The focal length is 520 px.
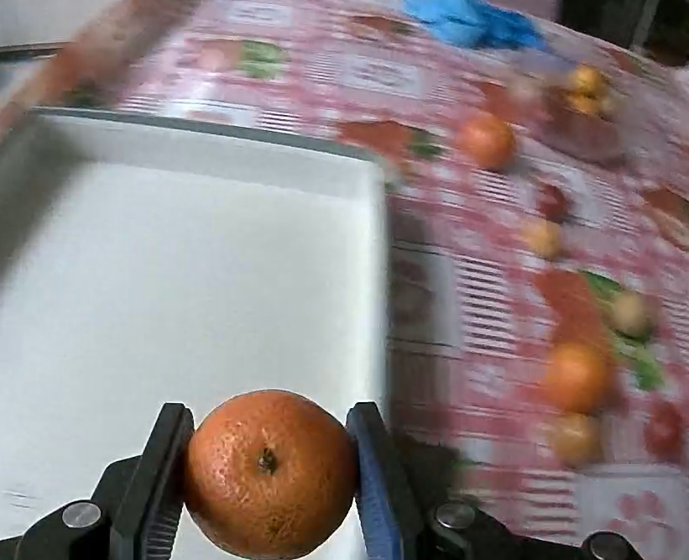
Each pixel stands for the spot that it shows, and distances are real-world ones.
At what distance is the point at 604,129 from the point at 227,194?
0.292 m

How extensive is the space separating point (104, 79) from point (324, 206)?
8.86 inches

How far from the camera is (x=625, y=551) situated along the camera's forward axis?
0.069m

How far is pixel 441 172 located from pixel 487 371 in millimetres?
156

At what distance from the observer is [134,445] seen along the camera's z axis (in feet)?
0.600

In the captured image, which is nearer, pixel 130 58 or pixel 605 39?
pixel 130 58

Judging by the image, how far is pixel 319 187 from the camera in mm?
300

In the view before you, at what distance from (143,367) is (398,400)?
0.112 meters

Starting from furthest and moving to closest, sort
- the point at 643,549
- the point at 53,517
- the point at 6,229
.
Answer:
the point at 6,229 > the point at 643,549 > the point at 53,517

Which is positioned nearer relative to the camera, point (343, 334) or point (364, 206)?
point (343, 334)

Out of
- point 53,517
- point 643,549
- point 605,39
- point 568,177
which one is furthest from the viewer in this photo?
point 605,39

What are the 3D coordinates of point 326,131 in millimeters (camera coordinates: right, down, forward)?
(-12, -105, 358)

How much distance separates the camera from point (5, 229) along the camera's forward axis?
241 mm

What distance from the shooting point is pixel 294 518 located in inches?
3.64

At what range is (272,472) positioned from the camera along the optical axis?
0.095 m

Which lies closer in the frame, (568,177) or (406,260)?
(406,260)

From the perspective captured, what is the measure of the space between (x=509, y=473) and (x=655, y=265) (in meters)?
0.213

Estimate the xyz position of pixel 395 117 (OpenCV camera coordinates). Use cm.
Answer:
(4.2, -12.4, 38.6)

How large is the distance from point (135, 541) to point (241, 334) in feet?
0.528

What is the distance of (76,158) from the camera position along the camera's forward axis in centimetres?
28.7

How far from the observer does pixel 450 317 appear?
26.2 cm

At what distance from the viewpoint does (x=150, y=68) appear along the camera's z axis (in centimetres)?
39.2

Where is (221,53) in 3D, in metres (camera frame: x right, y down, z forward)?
(-0.106, -0.204, 0.424)
